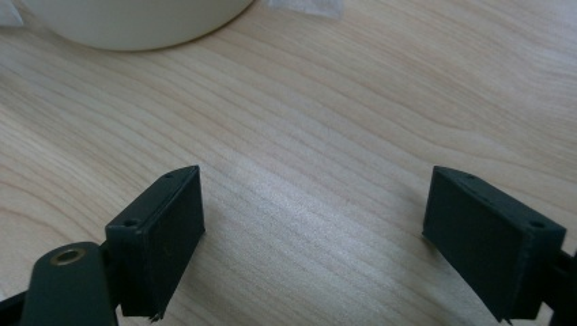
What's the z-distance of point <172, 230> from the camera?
72 mm
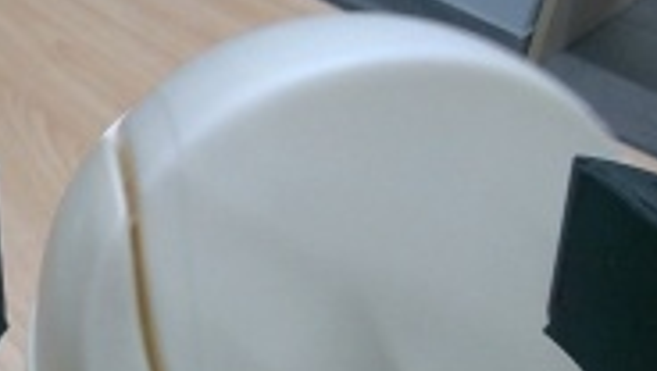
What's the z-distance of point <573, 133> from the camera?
142 mm
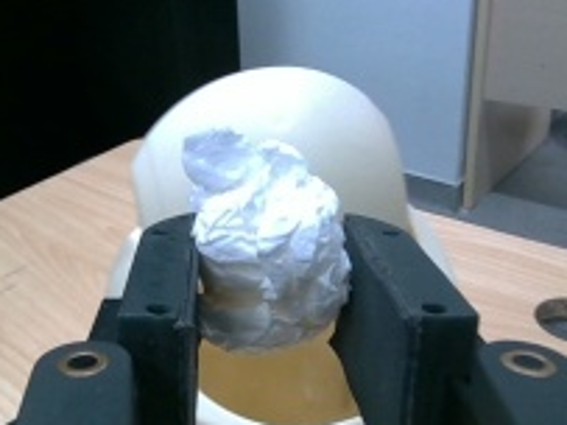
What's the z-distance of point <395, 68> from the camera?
1618 mm
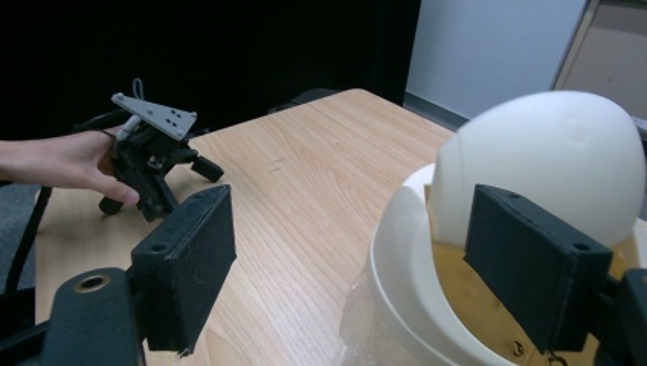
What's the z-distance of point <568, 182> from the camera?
128 mm
